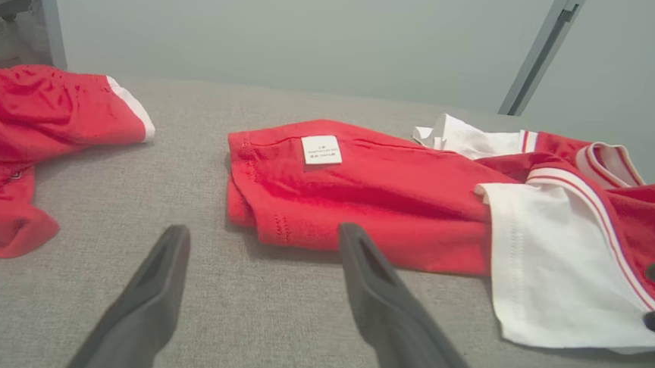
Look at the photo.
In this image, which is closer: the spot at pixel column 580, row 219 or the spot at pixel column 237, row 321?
The spot at pixel column 237, row 321
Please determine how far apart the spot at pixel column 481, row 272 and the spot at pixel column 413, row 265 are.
4.6 cm
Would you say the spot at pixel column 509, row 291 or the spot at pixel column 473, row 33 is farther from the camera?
The spot at pixel column 473, row 33
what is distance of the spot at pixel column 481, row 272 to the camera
25.5 cm
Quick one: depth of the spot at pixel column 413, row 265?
24.5 cm
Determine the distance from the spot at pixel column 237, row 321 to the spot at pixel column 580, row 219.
23.1 cm
